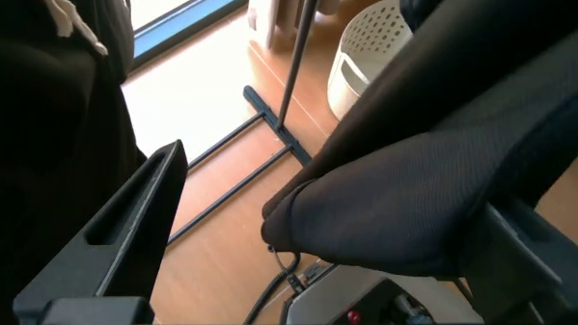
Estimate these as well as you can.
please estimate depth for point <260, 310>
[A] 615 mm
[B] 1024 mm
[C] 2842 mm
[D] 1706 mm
B
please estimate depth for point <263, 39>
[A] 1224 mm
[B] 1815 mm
A
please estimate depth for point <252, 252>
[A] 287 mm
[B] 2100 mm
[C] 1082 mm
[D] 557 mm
C
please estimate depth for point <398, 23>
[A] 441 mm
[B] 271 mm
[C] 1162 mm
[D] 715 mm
C
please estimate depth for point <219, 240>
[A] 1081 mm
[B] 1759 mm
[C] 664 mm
A
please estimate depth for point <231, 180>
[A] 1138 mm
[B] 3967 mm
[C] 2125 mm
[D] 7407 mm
A
